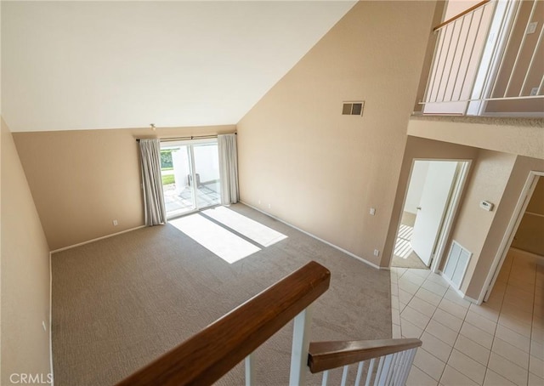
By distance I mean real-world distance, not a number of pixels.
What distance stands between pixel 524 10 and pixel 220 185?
6325 mm

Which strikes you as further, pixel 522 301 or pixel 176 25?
pixel 522 301

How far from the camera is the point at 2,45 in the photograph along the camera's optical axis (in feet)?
7.57

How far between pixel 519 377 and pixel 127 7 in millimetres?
5742

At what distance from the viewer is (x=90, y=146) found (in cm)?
452

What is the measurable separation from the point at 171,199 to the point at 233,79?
388 cm

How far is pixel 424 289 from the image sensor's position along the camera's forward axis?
3.85 metres

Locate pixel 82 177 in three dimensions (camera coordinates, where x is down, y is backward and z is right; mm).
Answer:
(-304, -4562, -3667)

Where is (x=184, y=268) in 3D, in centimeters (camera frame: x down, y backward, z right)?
(133, -418, -154)

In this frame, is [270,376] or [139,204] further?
[139,204]

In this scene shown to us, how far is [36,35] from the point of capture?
2352mm

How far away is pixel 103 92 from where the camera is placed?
3486 mm

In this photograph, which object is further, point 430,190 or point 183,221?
point 183,221

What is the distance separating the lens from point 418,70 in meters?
3.18

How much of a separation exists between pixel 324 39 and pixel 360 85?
107 centimetres

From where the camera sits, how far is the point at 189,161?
20.3ft

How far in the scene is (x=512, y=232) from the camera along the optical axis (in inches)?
125

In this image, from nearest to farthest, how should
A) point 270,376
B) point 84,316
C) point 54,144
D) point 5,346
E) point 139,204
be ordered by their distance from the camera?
point 5,346, point 270,376, point 84,316, point 54,144, point 139,204

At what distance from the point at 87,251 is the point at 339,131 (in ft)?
17.5

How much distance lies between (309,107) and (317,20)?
4.48 feet

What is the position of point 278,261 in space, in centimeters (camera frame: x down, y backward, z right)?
(128, -443, 12)

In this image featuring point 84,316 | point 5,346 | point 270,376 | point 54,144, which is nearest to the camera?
point 5,346

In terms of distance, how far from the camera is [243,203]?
23.2 feet
